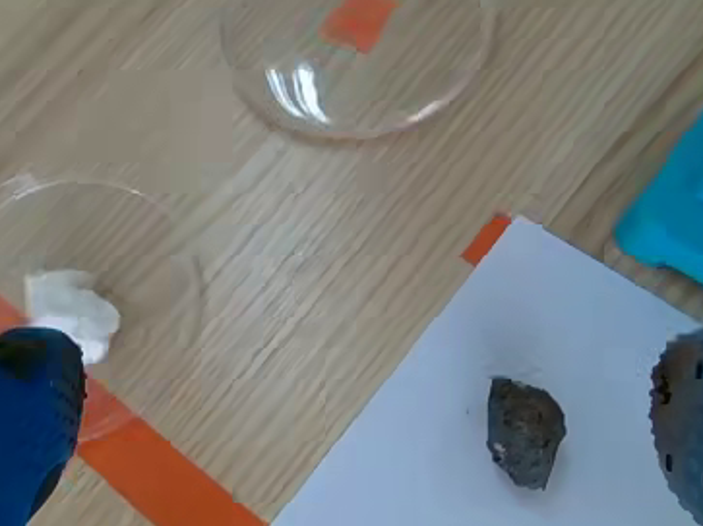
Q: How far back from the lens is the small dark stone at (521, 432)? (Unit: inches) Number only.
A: 7.4
